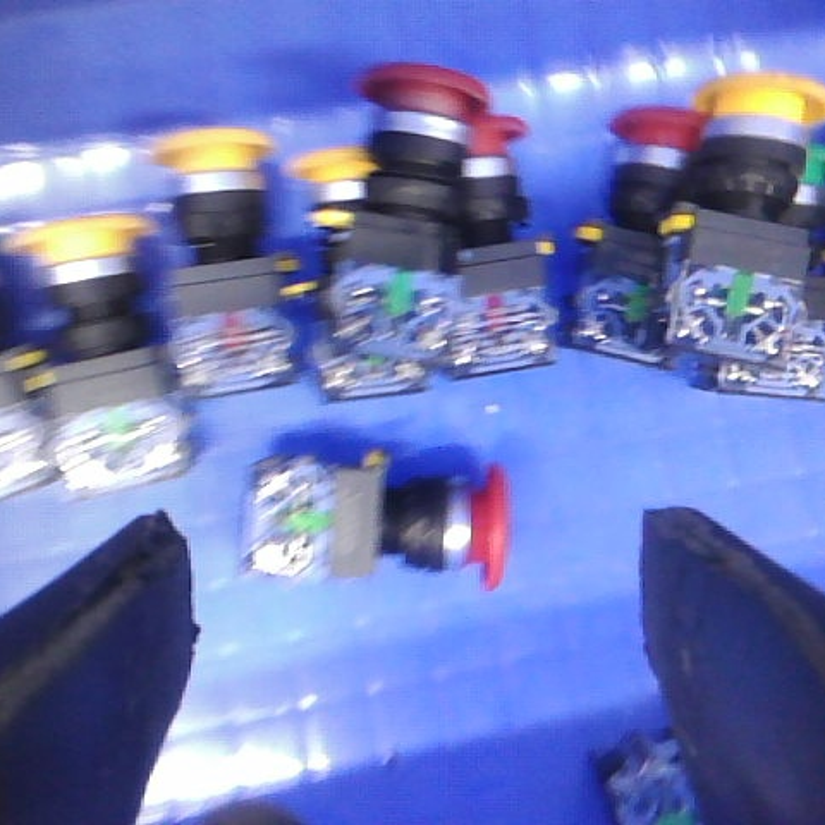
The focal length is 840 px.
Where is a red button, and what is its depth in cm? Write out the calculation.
Pixel: (401, 86)
Endpoints: (360, 79), (489, 100)
Apparent size = sqrt((489 - 360)**2 + (100 - 79)**2) = 131 px
Physical size ~ 3.4 cm
Depth = focal length * physical size / apparent size = 840 * 3.4 / 131 = 21.8 cm
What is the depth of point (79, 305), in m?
0.243
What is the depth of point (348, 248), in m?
0.220
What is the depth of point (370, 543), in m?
0.247
